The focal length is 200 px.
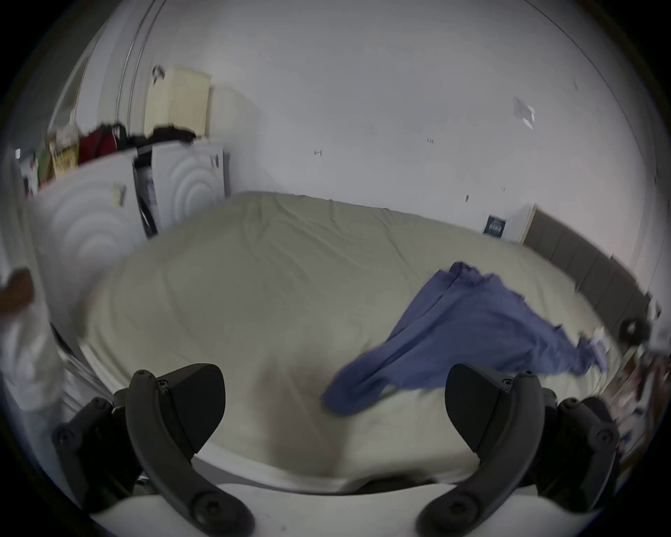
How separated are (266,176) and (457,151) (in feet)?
4.053

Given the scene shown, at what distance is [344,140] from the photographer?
1009mm

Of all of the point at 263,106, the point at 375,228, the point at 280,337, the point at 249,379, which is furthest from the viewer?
the point at 263,106

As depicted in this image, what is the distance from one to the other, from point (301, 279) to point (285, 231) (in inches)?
10.14

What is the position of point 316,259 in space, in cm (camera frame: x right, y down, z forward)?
(-4.8, -2.5, 50.1)

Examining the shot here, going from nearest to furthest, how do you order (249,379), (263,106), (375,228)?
(249,379), (375,228), (263,106)

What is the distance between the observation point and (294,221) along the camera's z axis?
2.331ft

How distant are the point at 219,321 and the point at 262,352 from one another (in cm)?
10.4

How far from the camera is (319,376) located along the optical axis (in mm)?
252

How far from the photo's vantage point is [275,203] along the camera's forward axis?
0.899 m

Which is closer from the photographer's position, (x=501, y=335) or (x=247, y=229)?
(x=501, y=335)

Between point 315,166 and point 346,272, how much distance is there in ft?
3.018

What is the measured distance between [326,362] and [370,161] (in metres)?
1.122

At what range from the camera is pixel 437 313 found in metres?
0.364

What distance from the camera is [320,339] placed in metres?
0.305

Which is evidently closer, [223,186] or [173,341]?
[173,341]

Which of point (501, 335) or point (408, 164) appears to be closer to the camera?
point (501, 335)

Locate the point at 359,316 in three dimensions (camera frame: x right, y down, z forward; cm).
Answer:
(4.3, 8.7, 35.5)

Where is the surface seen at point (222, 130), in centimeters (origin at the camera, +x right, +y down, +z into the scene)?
(-79.9, -97.6, 102.9)

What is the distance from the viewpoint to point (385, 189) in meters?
1.125

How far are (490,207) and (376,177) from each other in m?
0.821

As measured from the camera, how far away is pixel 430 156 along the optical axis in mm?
976

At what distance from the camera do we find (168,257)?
0.429 meters
